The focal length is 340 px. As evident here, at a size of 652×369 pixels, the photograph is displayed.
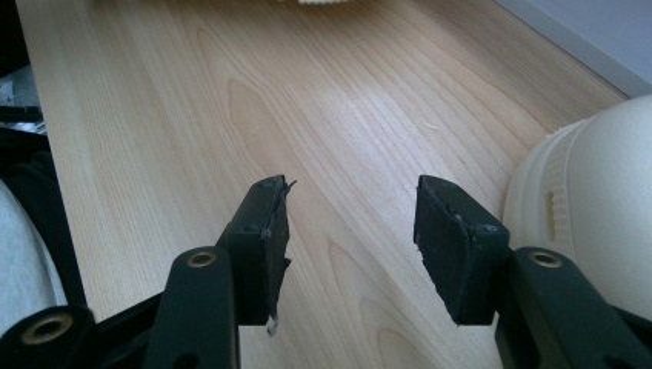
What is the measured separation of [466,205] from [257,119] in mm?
151

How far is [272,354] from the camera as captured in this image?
15.3cm

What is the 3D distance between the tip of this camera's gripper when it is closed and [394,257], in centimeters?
6.2

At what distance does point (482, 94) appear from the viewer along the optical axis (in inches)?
7.36

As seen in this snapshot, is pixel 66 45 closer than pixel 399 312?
No

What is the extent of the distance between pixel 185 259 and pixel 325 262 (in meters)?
0.10

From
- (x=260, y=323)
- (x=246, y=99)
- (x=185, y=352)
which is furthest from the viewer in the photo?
(x=246, y=99)

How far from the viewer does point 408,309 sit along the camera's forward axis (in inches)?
5.95

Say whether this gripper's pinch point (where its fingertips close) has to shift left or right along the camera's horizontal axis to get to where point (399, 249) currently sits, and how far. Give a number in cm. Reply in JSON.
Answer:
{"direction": "right", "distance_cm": 2.7}

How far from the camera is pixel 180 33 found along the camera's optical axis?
245 millimetres

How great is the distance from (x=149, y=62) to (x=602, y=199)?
0.27 meters

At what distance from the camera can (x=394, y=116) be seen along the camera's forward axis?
190 mm

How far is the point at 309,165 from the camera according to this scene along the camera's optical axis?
0.19m

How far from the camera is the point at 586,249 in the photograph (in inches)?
4.12

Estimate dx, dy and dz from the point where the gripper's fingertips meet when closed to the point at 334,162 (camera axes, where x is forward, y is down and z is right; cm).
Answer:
(7.3, -1.9, -0.4)

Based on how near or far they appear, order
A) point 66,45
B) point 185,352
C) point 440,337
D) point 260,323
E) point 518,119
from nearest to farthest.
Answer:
point 185,352 → point 260,323 → point 440,337 → point 518,119 → point 66,45

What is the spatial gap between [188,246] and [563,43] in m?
0.24

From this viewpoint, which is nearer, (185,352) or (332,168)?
(185,352)

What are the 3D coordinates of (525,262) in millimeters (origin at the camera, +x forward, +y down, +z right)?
(66, 16, 40)

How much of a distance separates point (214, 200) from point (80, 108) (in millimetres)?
133

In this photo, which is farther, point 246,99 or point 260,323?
point 246,99

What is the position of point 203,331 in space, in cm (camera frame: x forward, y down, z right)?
(5.2, 2.3, -1.9)

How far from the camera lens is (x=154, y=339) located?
0.165 feet

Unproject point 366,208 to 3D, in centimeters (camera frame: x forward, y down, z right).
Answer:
(17.2, 1.2, 2.1)

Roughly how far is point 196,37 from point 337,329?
0.22 m

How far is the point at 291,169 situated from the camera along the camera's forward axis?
0.19 meters

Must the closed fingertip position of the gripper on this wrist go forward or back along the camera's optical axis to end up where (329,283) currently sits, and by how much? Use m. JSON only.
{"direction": "forward", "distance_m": 0.049}
